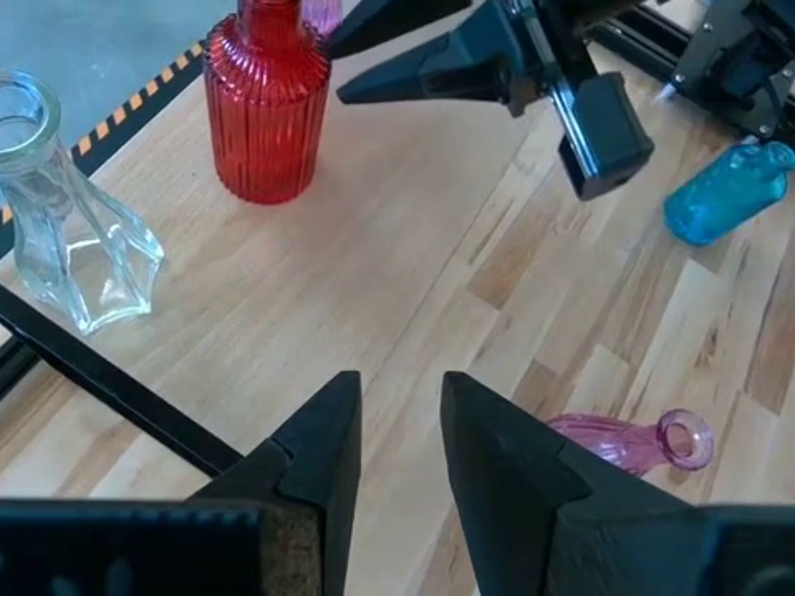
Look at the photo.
When a scanner sweeps this picture from top to bottom, does it reach the pink vase near (638, 447) earlier than the red vase near (265, 57)? -> no
If the image were rotated 180 degrees in its own plane, which side of the pink vase near (638, 447) would the red vase near (265, 57) be on, left or right? -> right
In the camera view, does sliding the red vase near (265, 57) toward the pink vase near (638, 447) mean moving it left or right? -> right
